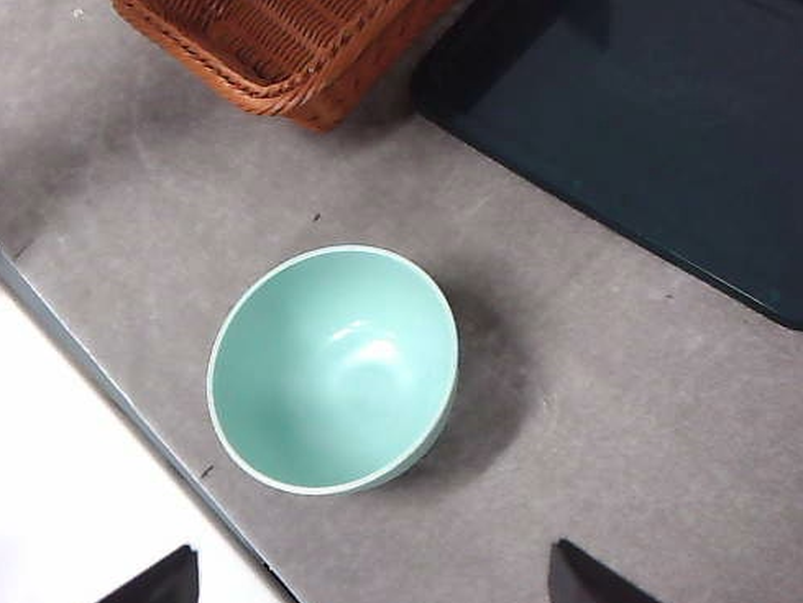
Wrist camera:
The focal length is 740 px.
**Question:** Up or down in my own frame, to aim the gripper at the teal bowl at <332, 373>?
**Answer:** down

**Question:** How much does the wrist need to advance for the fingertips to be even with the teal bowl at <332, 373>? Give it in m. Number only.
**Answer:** 0.257

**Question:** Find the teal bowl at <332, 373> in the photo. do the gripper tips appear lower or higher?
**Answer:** lower

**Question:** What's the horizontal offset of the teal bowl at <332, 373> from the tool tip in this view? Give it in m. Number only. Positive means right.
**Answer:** -0.021

